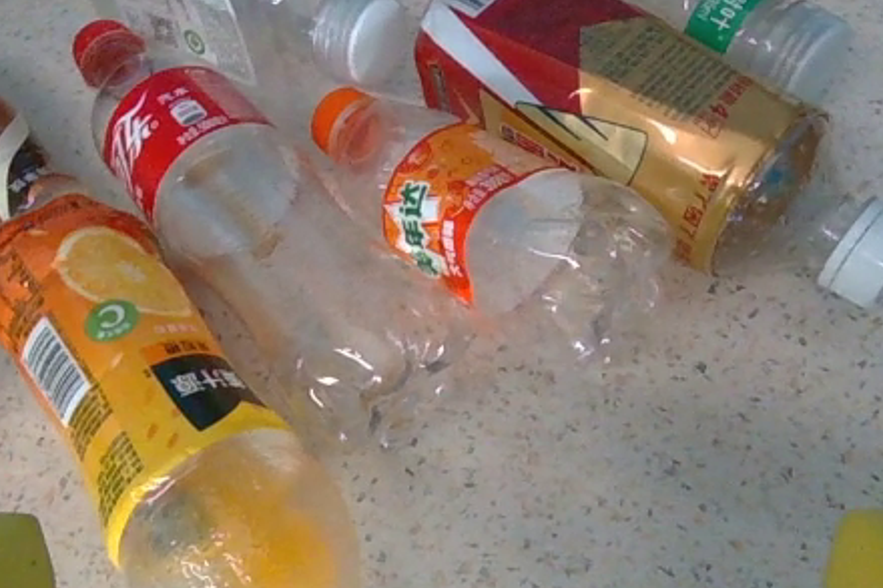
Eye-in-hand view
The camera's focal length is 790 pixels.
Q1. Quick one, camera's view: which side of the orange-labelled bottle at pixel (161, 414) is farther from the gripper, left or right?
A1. Left.

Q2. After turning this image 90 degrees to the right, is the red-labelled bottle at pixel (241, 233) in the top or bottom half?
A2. Top.

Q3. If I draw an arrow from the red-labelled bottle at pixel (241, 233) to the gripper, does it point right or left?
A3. Right.

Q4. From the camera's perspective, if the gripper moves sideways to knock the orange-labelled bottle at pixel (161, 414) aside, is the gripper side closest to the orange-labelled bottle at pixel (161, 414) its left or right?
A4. Left.

